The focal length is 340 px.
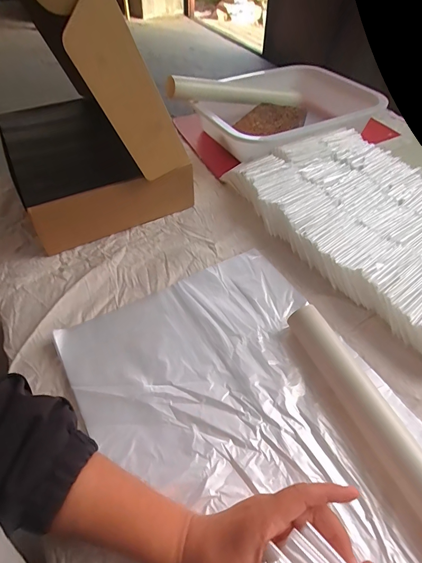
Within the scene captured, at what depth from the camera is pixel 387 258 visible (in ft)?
1.498

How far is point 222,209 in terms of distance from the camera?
597 mm

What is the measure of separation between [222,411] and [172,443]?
6.1 cm

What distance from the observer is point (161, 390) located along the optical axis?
1.243 ft

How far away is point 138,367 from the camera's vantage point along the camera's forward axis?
395 millimetres

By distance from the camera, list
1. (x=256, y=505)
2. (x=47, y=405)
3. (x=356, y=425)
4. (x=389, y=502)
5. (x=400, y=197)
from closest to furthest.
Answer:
(x=256, y=505) → (x=47, y=405) → (x=389, y=502) → (x=356, y=425) → (x=400, y=197)

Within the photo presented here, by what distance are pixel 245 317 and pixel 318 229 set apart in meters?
0.173

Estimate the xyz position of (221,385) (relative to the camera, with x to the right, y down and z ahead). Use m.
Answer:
(0.012, 0.118, 0.385)

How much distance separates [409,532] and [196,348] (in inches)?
10.41

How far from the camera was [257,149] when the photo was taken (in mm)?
634

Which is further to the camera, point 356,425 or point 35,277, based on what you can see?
point 35,277

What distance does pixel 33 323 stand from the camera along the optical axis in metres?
0.450

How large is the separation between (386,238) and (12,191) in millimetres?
620

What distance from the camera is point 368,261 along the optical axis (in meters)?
0.454

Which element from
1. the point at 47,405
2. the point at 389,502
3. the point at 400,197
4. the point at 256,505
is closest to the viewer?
the point at 256,505

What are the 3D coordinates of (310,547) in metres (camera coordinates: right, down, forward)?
(0.068, 0.182, 0.232)

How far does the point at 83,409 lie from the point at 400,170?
0.607 m

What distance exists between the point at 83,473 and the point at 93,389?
0.401 ft

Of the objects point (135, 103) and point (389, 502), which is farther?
point (135, 103)

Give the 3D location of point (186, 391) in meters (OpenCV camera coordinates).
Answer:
(-0.028, 0.123, 0.380)

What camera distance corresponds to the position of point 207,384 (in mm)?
386

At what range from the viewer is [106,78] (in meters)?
0.458
